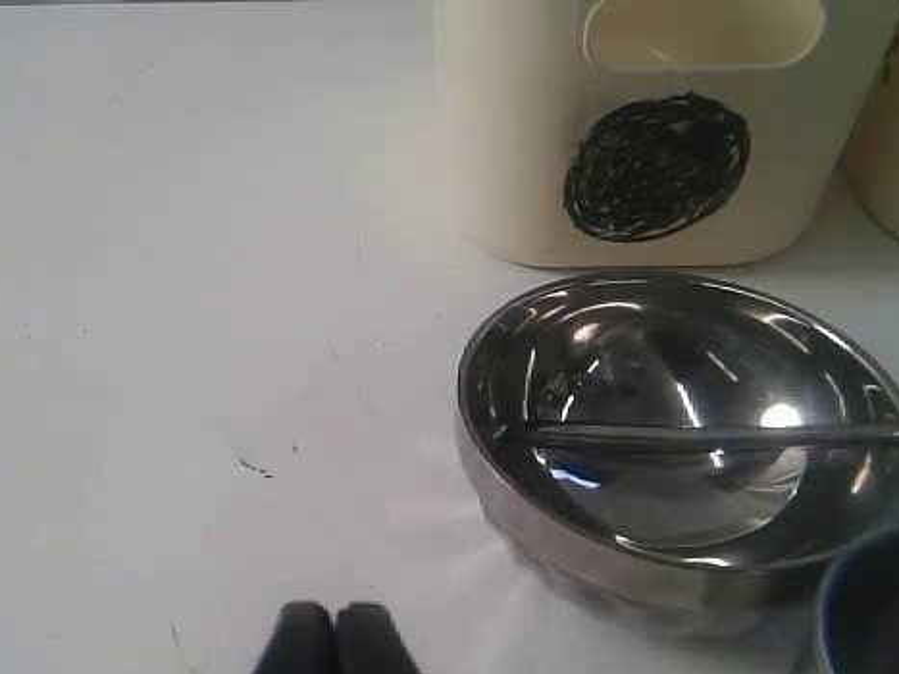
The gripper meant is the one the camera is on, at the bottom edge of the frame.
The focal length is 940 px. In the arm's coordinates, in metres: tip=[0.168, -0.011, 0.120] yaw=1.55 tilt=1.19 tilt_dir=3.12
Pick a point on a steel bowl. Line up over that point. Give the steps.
Steel bowl: at (670, 505)
Spot straight below the gripper: below the image
Gap right in the image ≈ 0.097 m
Gap up in the image ≈ 0.113 m
Image right, in the arm's axes = (cos(yaw), sin(yaw)) = (cos(1.55), sin(1.55)) = (0.021, 1.000)
Image up, in the arm's axes = (-sin(yaw), cos(yaw)) = (-1.000, 0.021)
Move = gap right · image right + gap up · image up = 0.097 · (0.021, 1.000) + 0.113 · (-1.000, 0.021) = (-0.111, 0.099) m
Goal = tip + move = (0.168, -0.011) + (-0.111, 0.099) = (0.057, 0.088) m
Length of the move = √((-0.111)² + 0.099²) = 0.149 m
Lined up to begin with (within 0.02 m)? 0.149 ≥ 0.02, so no
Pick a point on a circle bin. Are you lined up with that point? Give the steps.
Circle bin: at (649, 135)
Spot straight below the gripper: below the image
Gap right in the image ≈ 0.117 m
Gap up in the image ≈ 0.256 m
Image right, in the arm's axes = (cos(yaw), sin(yaw)) = (cos(1.55), sin(1.55)) = (0.021, 1.000)
Image up, in the arm's axes = (-sin(yaw), cos(yaw)) = (-1.000, 0.021)
Move = gap right · image right + gap up · image up = 0.117 · (0.021, 1.000) + 0.256 · (-1.000, 0.021) = (-0.254, 0.122) m
Goal = tip + move = (0.168, -0.011) + (-0.254, 0.122) = (-0.086, 0.111) m
Length of the move = √((-0.254)² + 0.122²) = 0.282 m
Lined up (within 0.02 m)? 0.282 ≥ 0.02, so no
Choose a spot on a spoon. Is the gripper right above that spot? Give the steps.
Spoon: at (726, 438)
Spot straight below the gripper: below the image
Gap right in the image ≈ 0.109 m
Gap up in the image ≈ 0.120 m
Image right, in the arm's axes = (cos(yaw), sin(yaw)) = (cos(1.55), sin(1.55)) = (0.021, 1.000)
Image up, in the arm's axes = (-sin(yaw), cos(yaw)) = (-1.000, 0.021)
Move = gap right · image right + gap up · image up = 0.109 · (0.021, 1.000) + 0.120 · (-1.000, 0.021) = (-0.118, 0.112) m
Goal = tip + move = (0.168, -0.011) + (-0.118, 0.112) = (0.050, 0.101) m
Length of the move = √((-0.118)² + 0.112²) = 0.163 m
Lined up (within 0.02 m)? 0.163 ≥ 0.02, so no
